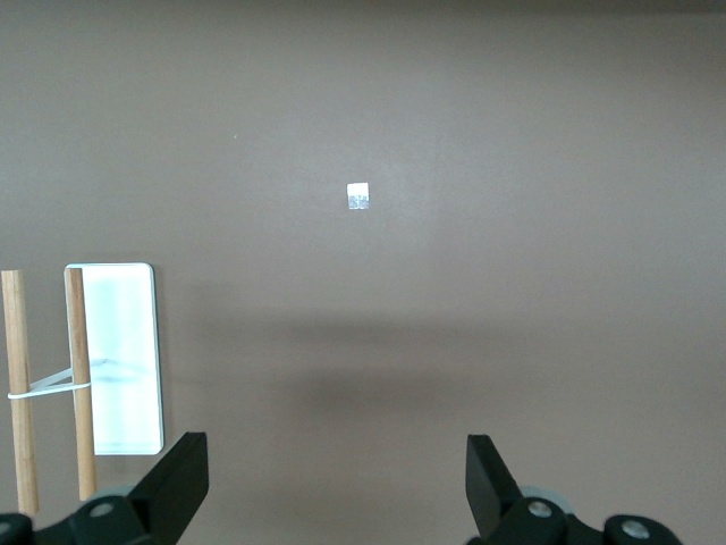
i need the depth for pixel [664, 183]
Answer in millimeters.
Answer:
Looks like 516 mm.
Measure how far pixel [491, 18] and pixel [359, 526] are from each other. Answer in millimeters.
Answer:
Around 640 mm, point to point.
what is distance of pixel [676, 521] to the camera
Answer in millimeters.
Answer:
Pixel [676, 521] sits about 550 mm away.
How far from the camera would you say pixel [324, 109] is, in millimeters?
Answer:
It's about 518 mm away.
How far is pixel [676, 521] located from pixel [324, 109], in millimeters?
Answer:
Best guess: 671 mm.
How far from the camera would you say pixel [330, 203] is, in millimeters?
Answer:
Depth: 527 mm.
